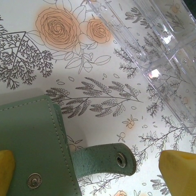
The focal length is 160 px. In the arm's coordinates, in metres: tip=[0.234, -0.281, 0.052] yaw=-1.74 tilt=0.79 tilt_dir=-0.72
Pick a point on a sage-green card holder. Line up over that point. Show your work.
Sage-green card holder: at (15, 135)
Where the gripper would land: (70, 150)
Offset right in the picture ~ -0.041 m
Offset up in the picture ~ 0.013 m
Picture right, in the arm's axes = (cos(yaw), sin(yaw)) = (cos(-1.74), sin(-1.74)) = (-0.168, -0.986)
Picture up, in the arm's axes = (-sin(yaw), cos(yaw)) = (0.986, -0.168)
Move = offset right * picture right + offset up * picture up = -0.041 * (-0.168, -0.986) + 0.013 * (0.986, -0.168) = (0.020, 0.038) m
New position = tip + move = (0.234, -0.281) + (0.020, 0.038) = (0.254, -0.243) m
Length of the move = sqrt(0.020**2 + 0.038**2) = 0.043 m
Lined up before the move (within 0.02 m)? 0.043 >= 0.02, so no
